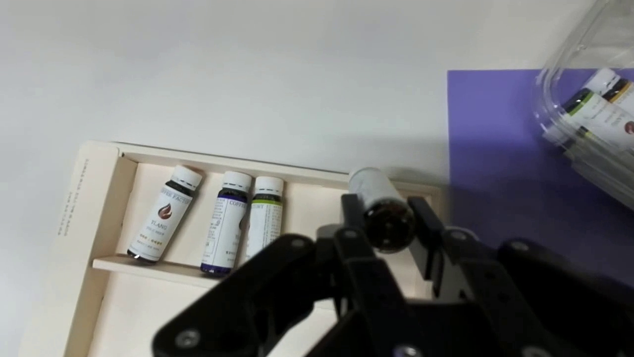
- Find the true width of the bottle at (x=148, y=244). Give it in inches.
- 0.9 in
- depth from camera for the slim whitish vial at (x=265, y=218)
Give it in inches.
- That's 10.5 in.
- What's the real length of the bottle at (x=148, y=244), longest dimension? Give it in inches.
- Somewhere around 3.0 in.
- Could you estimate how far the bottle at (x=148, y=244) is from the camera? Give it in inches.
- Maybe 10.8 in.
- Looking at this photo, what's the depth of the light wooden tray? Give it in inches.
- 11.3 in from the camera.
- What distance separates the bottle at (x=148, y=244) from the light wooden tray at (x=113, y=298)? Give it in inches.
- About 2.3 in.
